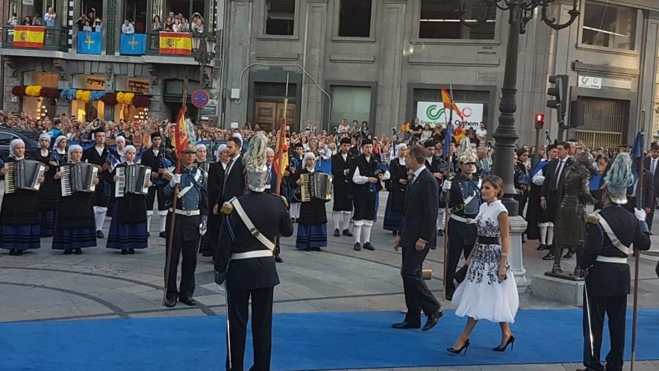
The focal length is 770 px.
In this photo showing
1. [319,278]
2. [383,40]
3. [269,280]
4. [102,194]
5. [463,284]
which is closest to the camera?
[269,280]

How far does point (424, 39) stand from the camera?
106 feet

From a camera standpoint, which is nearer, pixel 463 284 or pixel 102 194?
pixel 463 284

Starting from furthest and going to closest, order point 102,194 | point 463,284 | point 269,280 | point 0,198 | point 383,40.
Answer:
point 383,40
point 0,198
point 102,194
point 463,284
point 269,280

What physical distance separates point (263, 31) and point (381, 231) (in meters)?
19.0

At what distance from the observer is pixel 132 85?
36152 millimetres

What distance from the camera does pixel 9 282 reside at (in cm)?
1030

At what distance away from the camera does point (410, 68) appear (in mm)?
32355

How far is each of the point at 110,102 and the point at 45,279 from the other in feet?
87.1

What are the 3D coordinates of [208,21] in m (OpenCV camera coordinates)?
(-5.40, -7.33, 34.18)

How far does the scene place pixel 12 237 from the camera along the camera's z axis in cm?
1221

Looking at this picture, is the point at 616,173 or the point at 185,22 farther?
the point at 185,22

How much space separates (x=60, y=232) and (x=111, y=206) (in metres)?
3.62

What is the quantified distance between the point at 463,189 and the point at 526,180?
17.3 ft

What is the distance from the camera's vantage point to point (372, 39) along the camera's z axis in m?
32.5

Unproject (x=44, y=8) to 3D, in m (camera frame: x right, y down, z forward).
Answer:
(-13.65, -8.47, 36.59)

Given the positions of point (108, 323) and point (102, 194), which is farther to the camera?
point (102, 194)

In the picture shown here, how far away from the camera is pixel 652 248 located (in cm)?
1627

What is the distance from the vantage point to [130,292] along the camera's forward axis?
9996mm

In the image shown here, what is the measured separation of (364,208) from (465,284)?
642 centimetres

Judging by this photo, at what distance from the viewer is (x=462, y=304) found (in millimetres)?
7930

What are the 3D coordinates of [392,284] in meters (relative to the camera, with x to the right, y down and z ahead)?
(0.94, 1.47, 11.38)

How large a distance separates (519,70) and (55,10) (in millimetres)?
21614
